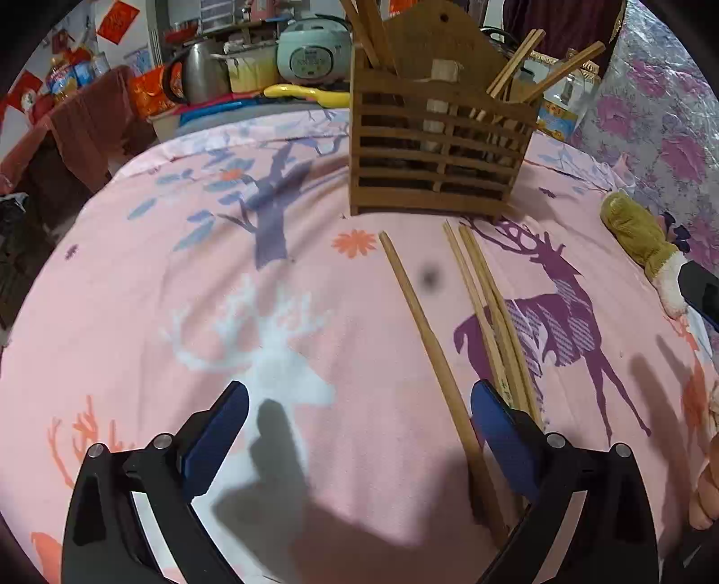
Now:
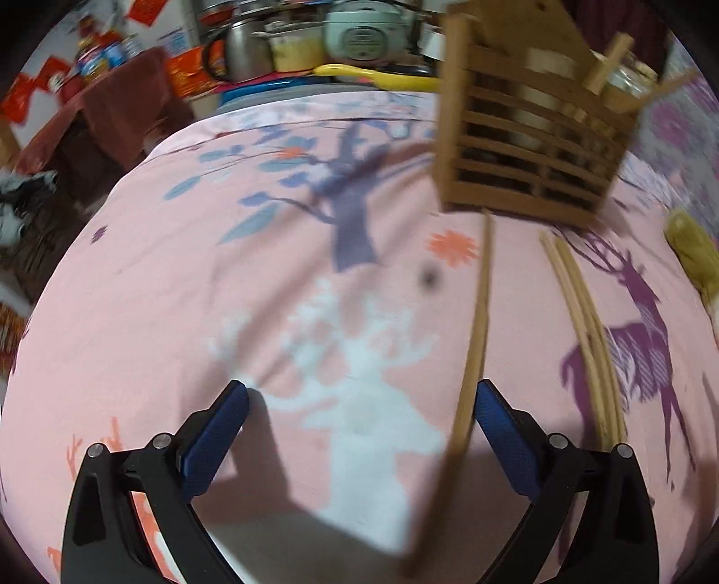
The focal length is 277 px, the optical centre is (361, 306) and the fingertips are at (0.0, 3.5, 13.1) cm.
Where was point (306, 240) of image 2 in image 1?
[235, 246]
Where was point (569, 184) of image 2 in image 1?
[472, 178]
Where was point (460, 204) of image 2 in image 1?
[365, 206]
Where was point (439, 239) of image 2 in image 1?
[343, 237]
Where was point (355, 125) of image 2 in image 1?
[289, 145]
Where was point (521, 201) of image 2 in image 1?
[424, 198]
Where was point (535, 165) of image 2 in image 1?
[434, 165]
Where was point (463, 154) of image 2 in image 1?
[360, 163]
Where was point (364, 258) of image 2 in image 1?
[278, 257]
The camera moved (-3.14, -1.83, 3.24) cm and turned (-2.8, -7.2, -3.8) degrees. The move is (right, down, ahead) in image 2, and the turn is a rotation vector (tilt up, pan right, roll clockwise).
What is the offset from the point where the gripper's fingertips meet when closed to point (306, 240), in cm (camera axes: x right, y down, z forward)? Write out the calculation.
Same point in image 1: (235, 246)
Lens distortion: too large to triangulate
Estimated depth ≈ 15.5 cm
Right of the camera ≈ -3.2 cm
Down from the camera ≈ -3.8 cm
From the fingertips = (right, down, depth) - fingertips = (-3.2, -3.8, 15.5) - (0.0, 3.5, 13.1) = (-3.2, -7.3, 2.4) cm
Is that point where the fingertips would close? no
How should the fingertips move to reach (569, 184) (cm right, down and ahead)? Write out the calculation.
Same point in image 1: (472, 178)
Lens distortion: too large to triangulate
Estimated depth ≈ 14.3 cm
Right of the camera ≈ 15.1 cm
Down from the camera ≈ -8.8 cm
From the fingertips = (right, down, depth) - fingertips = (15.1, -8.8, 14.3) - (0.0, 3.5, 13.1) = (15.1, -12.3, 1.2) cm
Is that point where the fingertips would close? no
